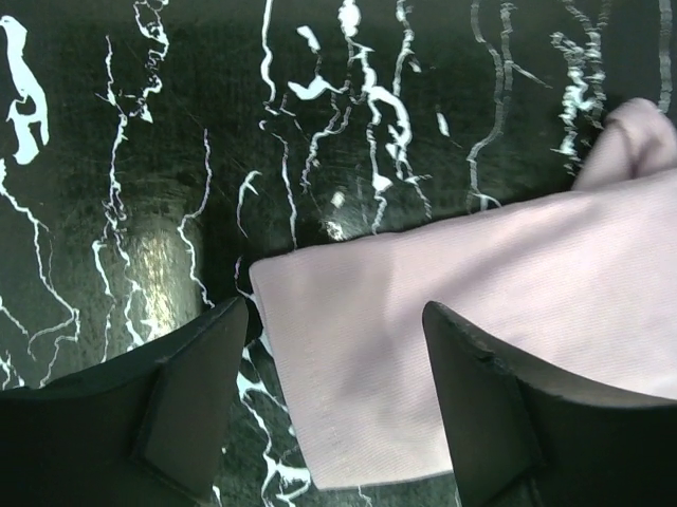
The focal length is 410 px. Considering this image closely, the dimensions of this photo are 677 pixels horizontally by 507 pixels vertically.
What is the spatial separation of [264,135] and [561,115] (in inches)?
5.61

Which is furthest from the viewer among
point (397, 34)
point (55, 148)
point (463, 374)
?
point (397, 34)

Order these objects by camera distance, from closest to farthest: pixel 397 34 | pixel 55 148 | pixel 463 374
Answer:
pixel 463 374 < pixel 55 148 < pixel 397 34

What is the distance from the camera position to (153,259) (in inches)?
6.63

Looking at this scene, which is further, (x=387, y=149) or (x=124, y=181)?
(x=387, y=149)

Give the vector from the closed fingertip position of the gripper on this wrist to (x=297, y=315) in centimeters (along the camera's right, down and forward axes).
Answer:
(-1.6, 0.5, 2.5)

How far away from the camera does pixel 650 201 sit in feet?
0.578

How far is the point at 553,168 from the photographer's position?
7.91 inches

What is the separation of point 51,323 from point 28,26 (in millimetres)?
112

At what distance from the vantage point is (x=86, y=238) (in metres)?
0.162

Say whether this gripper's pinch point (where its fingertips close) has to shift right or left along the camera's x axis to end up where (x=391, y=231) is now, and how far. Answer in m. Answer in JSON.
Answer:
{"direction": "right", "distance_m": 0.025}

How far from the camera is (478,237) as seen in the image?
0.183 metres

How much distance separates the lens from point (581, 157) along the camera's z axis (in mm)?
203

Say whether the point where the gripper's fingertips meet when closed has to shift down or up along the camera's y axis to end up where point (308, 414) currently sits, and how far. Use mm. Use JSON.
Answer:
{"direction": "down", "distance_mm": 50}

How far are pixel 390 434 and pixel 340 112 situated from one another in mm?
143

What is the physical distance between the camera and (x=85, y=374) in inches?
3.09

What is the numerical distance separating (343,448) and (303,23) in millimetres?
183

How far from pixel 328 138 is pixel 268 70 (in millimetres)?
37

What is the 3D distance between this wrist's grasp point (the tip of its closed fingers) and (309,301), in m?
0.028

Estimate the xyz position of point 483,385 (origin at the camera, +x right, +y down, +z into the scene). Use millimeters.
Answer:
(30, 27, 86)

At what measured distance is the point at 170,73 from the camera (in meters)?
0.161

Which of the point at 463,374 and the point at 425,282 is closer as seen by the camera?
the point at 463,374

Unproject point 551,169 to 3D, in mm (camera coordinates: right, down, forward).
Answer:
(104, -43, 201)

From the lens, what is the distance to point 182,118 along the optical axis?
0.164m

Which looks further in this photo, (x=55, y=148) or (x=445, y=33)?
(x=445, y=33)

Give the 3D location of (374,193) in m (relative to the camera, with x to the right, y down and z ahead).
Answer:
(0.016, -0.028, 0.184)

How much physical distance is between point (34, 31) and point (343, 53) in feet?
0.381
